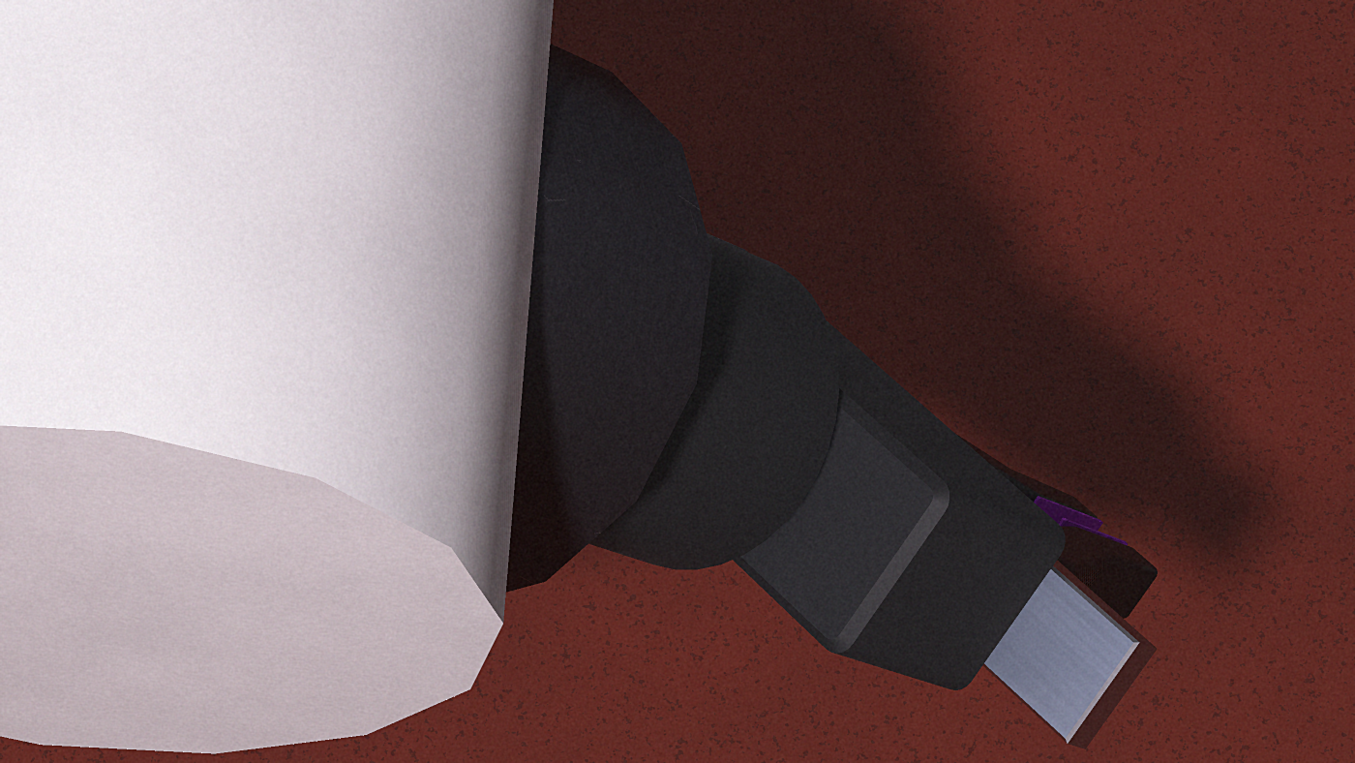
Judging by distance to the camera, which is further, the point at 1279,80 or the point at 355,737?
the point at 1279,80

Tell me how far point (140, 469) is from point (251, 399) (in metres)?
0.01

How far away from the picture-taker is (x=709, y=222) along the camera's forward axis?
96.0 centimetres

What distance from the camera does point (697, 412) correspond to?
0.60 m

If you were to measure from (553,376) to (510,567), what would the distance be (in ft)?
0.11

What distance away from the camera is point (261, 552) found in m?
0.50

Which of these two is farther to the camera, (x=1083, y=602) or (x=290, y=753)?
(x=290, y=753)

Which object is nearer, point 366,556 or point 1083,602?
point 366,556

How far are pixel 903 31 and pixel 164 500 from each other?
512 millimetres

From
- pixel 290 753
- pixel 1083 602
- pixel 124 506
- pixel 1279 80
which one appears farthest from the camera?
pixel 1279 80

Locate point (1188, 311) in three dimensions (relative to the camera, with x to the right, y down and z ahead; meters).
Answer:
(0.112, -0.015, 0.951)

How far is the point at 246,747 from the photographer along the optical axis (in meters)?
0.56

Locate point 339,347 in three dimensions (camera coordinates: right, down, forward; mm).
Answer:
(-38, -4, 490)

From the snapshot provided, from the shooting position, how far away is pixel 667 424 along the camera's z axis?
57.1cm

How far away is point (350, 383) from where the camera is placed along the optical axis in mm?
491

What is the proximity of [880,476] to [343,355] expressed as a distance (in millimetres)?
145

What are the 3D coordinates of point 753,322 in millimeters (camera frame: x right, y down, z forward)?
(11, -8, 608)

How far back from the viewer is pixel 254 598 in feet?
1.69

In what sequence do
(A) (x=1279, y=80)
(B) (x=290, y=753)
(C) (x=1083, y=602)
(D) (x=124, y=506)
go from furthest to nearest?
(A) (x=1279, y=80) > (B) (x=290, y=753) > (C) (x=1083, y=602) > (D) (x=124, y=506)

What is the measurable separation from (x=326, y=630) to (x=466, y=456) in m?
0.03

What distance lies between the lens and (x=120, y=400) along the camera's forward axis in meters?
0.47

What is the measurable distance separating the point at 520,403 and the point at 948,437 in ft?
0.43

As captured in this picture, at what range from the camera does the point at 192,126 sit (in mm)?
492
